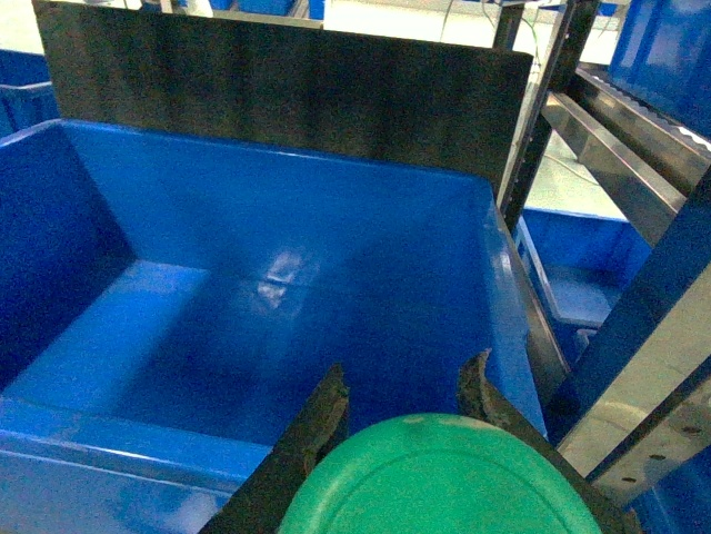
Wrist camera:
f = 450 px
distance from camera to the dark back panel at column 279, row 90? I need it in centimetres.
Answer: 42.9cm
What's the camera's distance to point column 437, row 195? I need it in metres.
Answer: 0.438m
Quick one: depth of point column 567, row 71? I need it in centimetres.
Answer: 76.6cm
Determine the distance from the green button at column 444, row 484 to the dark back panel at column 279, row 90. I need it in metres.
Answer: 0.429m
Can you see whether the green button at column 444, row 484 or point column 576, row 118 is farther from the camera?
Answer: point column 576, row 118
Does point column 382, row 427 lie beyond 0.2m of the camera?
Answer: no
